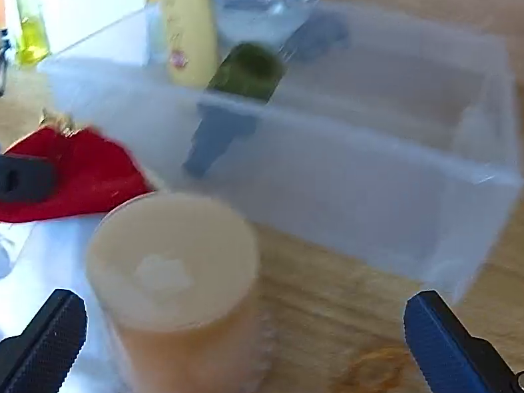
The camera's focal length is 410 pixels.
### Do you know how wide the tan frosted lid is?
About 5 cm, judging by the image.

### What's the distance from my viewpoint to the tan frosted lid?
Its depth is about 12 cm.

